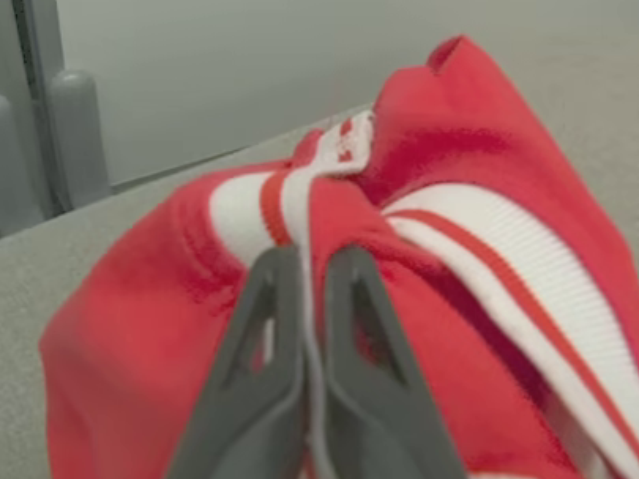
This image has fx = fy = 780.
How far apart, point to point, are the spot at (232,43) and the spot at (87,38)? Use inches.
around 5.5 in
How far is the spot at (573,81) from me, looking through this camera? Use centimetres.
around 52.8 cm
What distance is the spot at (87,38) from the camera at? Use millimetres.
around 631 mm
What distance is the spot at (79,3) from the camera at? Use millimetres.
around 603 mm
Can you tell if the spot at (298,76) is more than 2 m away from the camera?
nope
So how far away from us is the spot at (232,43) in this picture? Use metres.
around 0.717 m
